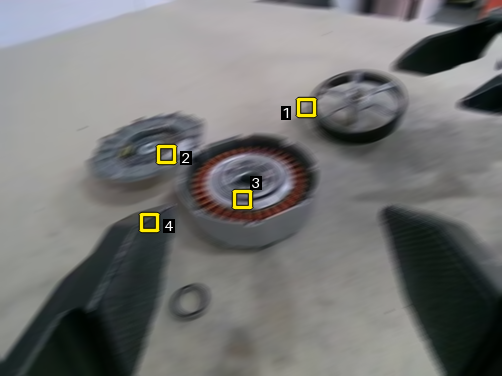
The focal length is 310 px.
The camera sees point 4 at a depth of 3.3 inches.
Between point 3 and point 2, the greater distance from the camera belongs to point 2.
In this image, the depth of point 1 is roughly 12.6 inches.
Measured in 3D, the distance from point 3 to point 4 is 4.4 inches.
